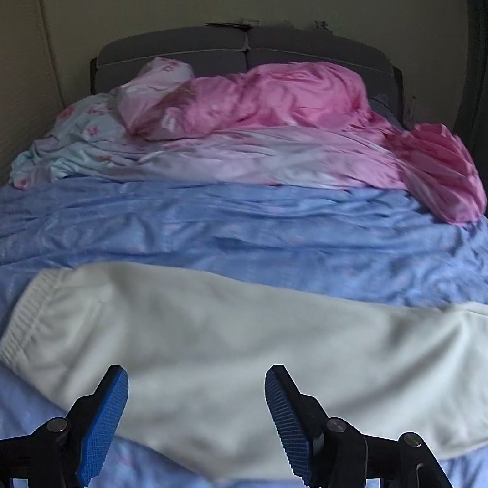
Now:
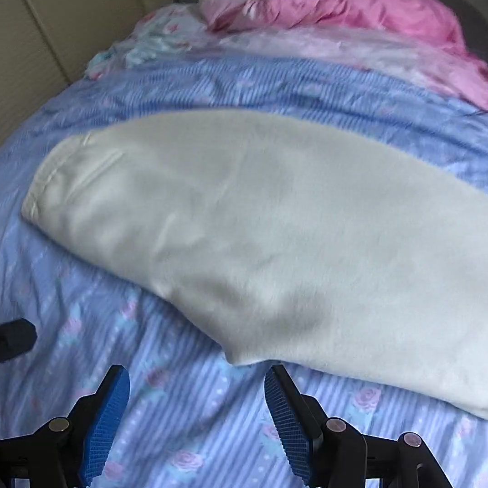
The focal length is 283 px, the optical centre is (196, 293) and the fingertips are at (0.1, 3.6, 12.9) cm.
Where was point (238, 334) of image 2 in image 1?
[213, 468]
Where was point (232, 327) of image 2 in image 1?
[208, 466]
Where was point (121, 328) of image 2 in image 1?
[124, 474]
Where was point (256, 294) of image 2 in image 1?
[220, 440]
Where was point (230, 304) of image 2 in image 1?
[204, 452]
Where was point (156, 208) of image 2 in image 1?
[141, 376]
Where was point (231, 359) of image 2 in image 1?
[211, 481]
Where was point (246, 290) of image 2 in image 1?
[212, 439]
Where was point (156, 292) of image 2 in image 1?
[148, 446]
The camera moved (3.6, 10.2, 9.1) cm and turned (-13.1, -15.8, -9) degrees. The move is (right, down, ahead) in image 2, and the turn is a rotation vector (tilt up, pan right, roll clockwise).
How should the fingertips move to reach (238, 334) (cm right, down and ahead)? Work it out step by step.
Match in image 1: (213, 468)
Lens distortion: too large to triangulate
Depth ≈ 18.1 cm
Right of the camera = (x - centre x) * depth / focal length = (238 - 196) * 18.1 / 283 = 2.7 cm
Down from the camera = (y - centre y) * depth / focal length = (334 - 293) * 18.1 / 283 = 2.6 cm
From the fingertips = (right, down, depth) - fingertips = (2.7, 2.6, 18.1) - (0.1, 3.6, 12.9) = (2.6, -1.0, 5.2) cm
Between the fingers? no
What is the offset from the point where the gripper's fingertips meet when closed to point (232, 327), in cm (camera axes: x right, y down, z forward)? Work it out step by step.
Match in image 1: (208, 466)
Lens distortion: too large to triangulate
Depth ≈ 18.4 cm
Right of the camera = (x - centre x) * depth / focal length = (232 - 196) * 18.4 / 283 = 2.3 cm
Down from the camera = (y - centre y) * depth / focal length = (327 - 293) * 18.4 / 283 = 2.2 cm
From the fingertips = (right, down, depth) - fingertips = (2.3, 2.2, 18.4) - (0.1, 3.6, 12.9) = (2.2, -1.4, 5.5) cm
Between the fingers? no
